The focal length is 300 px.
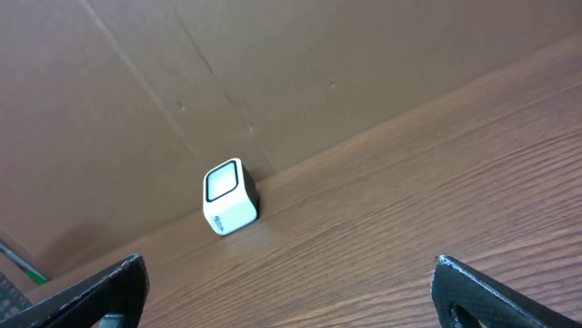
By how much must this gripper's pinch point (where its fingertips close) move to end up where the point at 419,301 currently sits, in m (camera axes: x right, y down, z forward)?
(0.118, 0.089, 0.167)

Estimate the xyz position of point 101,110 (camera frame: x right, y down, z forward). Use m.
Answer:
(-0.405, -0.113, 0.634)

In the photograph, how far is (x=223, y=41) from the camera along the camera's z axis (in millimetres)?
559

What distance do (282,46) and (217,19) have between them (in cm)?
12.8

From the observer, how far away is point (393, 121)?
585 millimetres

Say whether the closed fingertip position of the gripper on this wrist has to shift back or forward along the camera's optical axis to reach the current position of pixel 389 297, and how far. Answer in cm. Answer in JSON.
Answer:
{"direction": "forward", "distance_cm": 18.5}

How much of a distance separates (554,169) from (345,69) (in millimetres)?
365

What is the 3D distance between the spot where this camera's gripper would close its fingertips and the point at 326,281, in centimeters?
26.5

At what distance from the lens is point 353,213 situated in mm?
412

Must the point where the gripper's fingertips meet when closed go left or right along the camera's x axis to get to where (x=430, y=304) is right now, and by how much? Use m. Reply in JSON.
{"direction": "right", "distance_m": 0.124}

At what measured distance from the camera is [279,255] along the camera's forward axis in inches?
16.43

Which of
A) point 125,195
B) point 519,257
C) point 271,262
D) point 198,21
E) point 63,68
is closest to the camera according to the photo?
point 519,257

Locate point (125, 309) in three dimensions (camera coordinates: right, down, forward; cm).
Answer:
(-4.6, 4.2, 8.3)

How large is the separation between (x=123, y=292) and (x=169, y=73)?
0.585 m

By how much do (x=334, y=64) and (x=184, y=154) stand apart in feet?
1.247

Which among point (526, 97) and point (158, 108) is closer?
point (526, 97)

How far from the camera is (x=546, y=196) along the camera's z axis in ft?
0.930

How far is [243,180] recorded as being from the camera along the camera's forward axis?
0.544 meters

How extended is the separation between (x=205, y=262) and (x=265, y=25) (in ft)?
1.433

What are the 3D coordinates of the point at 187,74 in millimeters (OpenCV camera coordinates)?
(-202, -177, 589)

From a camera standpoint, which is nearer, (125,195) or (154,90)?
(154,90)

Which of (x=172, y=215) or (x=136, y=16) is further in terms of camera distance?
(x=172, y=215)

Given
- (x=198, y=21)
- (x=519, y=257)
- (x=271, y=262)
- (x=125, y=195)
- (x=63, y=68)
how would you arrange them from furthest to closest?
(x=125, y=195) → (x=63, y=68) → (x=198, y=21) → (x=271, y=262) → (x=519, y=257)

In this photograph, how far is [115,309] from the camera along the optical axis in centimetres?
7.9

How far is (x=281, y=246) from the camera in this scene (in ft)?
1.421

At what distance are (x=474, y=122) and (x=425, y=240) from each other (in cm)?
23.7

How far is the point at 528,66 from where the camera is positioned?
0.496 metres
